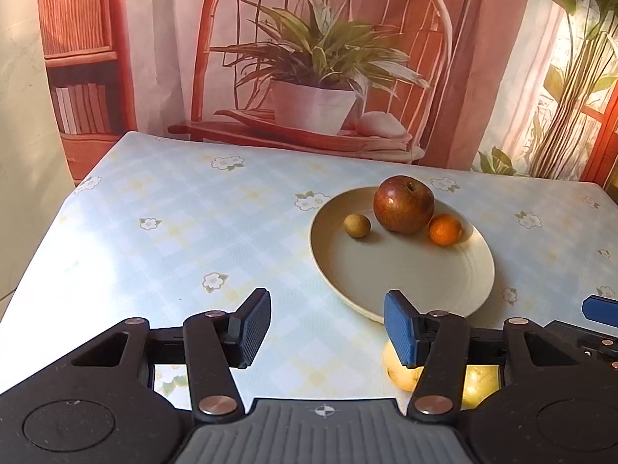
Planning a pinch grasp: is the red apple at <402, 200> narrower than the 5 centimetres finger gap?
no
